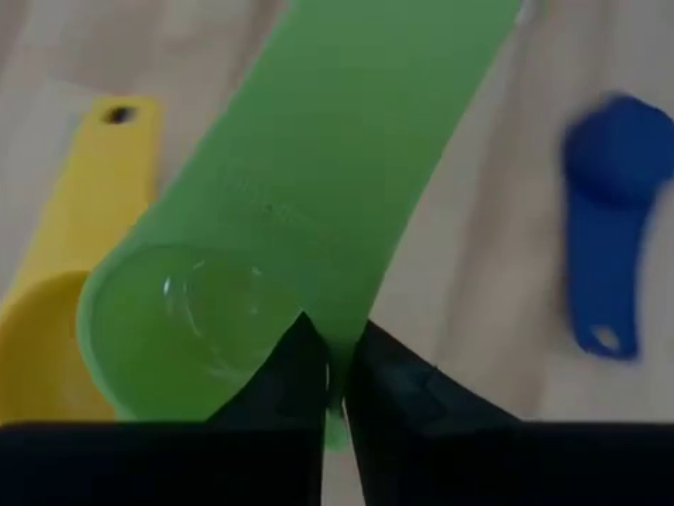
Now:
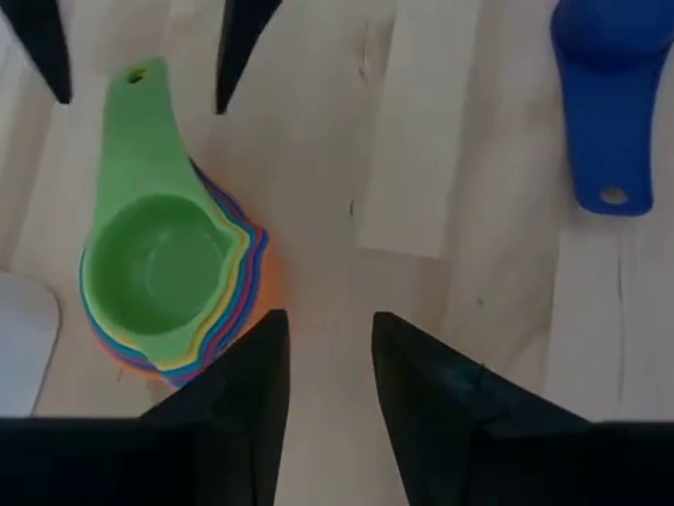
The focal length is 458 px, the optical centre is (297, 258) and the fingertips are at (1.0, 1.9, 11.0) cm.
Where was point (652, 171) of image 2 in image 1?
[635, 314]
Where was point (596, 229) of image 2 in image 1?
[585, 366]
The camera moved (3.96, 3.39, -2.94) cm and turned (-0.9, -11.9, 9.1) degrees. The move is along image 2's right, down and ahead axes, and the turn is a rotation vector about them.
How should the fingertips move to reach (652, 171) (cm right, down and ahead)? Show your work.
In image 1: (635, 314)
Lens distortion: small
With the camera's turn undone = (635, 314) rotated by (0.9, 11.9, -9.1) degrees = (816, 244)
Disparity in x = 816 - 652 = 164 px
Pixels from centre = 816 - 297 = 519 px
Depth = (focal length * move right - pixels from centre * move ahead) / disparity = (458 * 3.96 - 519 * (-2.94)) / 164 = (1813.68 - (-1525.86)) / 164 = 3339.54 / 164 = 20.4 cm
Right of the camera ~ 16.0 cm
Down from the camera ~ -3.9 cm
Offset = (right, down, depth) - fingertips = (16.0, -3.9, 20.4) - (1.0, 1.9, 11.0) = (15.0, -5.8, 9.4) cm
Between the fingers? no
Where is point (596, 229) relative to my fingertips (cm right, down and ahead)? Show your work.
In image 1: (585, 366)
Lens distortion: small
With the camera's turn undone = (585, 366) rotated by (0.9, 11.9, -9.1) degrees = (755, 314)
Disparity in x = 755 - 596 = 159 px
Pixels from centre = 755 - 297 = 458 px
Depth = (focal length * move right - pixels from centre * move ahead) / disparity = (458 * 3.96 - 458 * (-2.94)) / 159 = (1813.68 - (-1346.52)) / 159 = 3160.2 / 159 = 19.9 cm
Right of the camera = (x - centre x) * depth / focal length = (596 - 297) * 19.9 / 458 = 13.0 cm
Down from the camera = (y - centre y) * depth / focal length = (229 - 258) * 19.9 / 458 = -1.3 cm
Offset = (right, down, depth) - fingertips = (13.0, -1.3, 19.9) - (1.0, 1.9, 11.0) = (12.0, -3.2, 8.9) cm
Between the fingers? no
